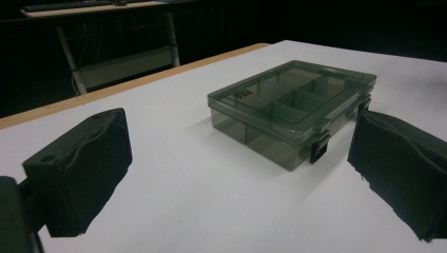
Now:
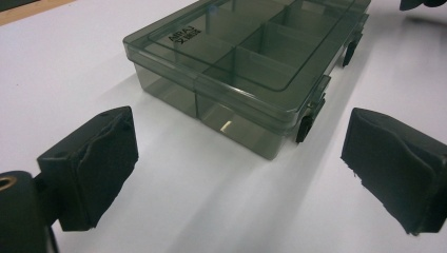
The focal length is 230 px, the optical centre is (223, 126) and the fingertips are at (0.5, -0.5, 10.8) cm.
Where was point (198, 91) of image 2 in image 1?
[247, 123]
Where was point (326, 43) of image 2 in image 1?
[332, 101]
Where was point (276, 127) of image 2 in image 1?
[291, 142]
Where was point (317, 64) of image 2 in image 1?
[322, 111]
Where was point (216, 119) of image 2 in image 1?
[259, 145]
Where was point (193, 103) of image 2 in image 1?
[244, 133]
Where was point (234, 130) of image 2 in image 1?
[270, 151]
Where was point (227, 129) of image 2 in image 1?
[265, 151]
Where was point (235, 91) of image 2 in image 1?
[269, 122]
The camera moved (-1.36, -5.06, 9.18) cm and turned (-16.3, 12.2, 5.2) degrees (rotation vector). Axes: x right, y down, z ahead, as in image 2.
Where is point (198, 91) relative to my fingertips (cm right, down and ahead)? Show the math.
In image 1: (247, 123)
Lens distortion: small
Corrected for the turn = (247, 123) rotated by (16.3, -12.2, -5.2) degrees = (194, 55)
Shift in y = 55 − 91 = -36 px
Pixels from centre = 55 − 126 = -71 px
Depth = (focal length × move down − pixels from centre × move ahead) / shift = (230 × (-5.06) − (-71) × 9.18) / (-36) = (-1163.8 − (-651.78)) / (-36) = -512.02 / (-36) = 14.2 cm
Right of the camera = (x − centre x) × depth / focal length = (198 − 223) × 14.2 / 230 = -1.5 cm
Down from the camera = (y − centre y) × depth / focal length = (91 − 126) × 14.2 / 230 = -2.2 cm
From the fingertips = (right, down, depth) − fingertips = (-1.5, -2.2, 14.2) − (0.5, -0.5, 10.8) = (-2.0, -1.7, 3.4) cm
Would the fingertips close on that exact spot? no
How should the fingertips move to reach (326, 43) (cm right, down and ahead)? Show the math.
In image 1: (332, 101)
Lens distortion: small
Corrected for the turn = (332, 101) rotated by (16.3, -12.2, -5.2) degrees = (277, 27)
Shift in x = 277 − 326 = -49 px
Pixels from centre = 277 − 223 = 54 px
Depth = (focal length × move right − pixels from centre × move ahead) / shift = (230 × (-1.36) − 54 × 9.18) / (-49) = (-312.8 − 495.72) / (-49) = -808.52 / (-49) = 16.5 cm
Right of the camera = (x − centre x) × depth / focal length = (326 − 223) × 16.5 / 230 = 7.4 cm
Down from the camera = (y − centre y) × depth / focal length = (43 − 126) × 16.5 / 230 = -6.0 cm
From the fingertips = (right, down, depth) − fingertips = (7.4, -6.0, 16.5) − (0.5, -0.5, 10.8) = (6.9, -5.5, 5.7) cm
Would the fingertips close on that exact spot? no
